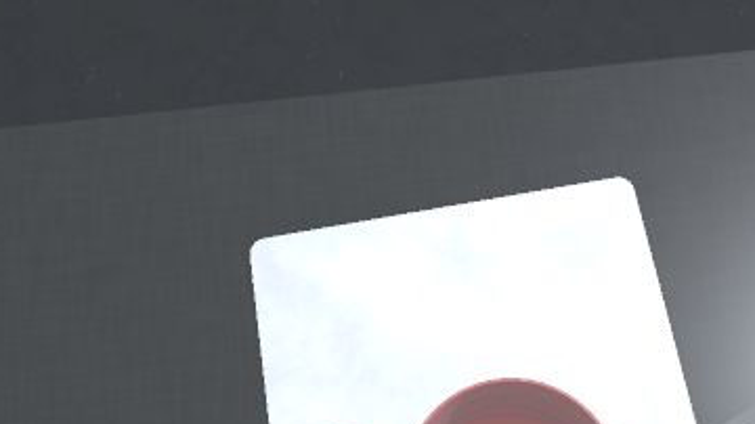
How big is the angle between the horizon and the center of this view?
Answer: 69 deg
